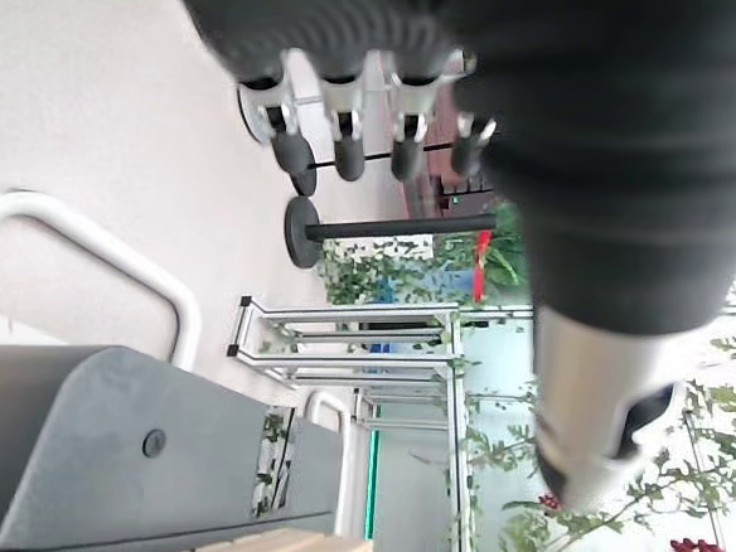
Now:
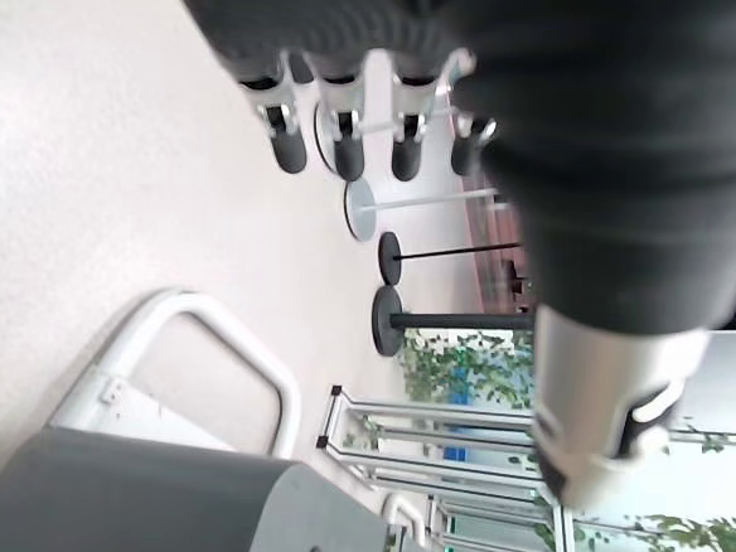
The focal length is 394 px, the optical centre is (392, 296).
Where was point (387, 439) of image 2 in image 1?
[307, 343]
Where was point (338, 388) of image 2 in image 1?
[247, 299]
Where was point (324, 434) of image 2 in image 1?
[234, 342]
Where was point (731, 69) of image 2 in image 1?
on the gripper
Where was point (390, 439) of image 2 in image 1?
[310, 343]
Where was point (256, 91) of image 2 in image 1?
on the gripper
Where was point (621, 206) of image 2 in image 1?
on the gripper
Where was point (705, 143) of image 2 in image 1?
on the gripper
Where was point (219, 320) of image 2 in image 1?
[75, 225]
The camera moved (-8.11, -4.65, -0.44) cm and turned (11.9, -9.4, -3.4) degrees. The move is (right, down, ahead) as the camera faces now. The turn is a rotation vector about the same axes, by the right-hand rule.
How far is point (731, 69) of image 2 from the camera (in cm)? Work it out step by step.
Same point in image 1: it moves with the camera, so can't triangulate
Depth by eye ≈ 4.5 cm
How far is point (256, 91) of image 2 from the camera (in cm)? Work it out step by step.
Same point in image 1: it moves with the camera, so can't triangulate
Depth by eye ≈ 13.2 cm
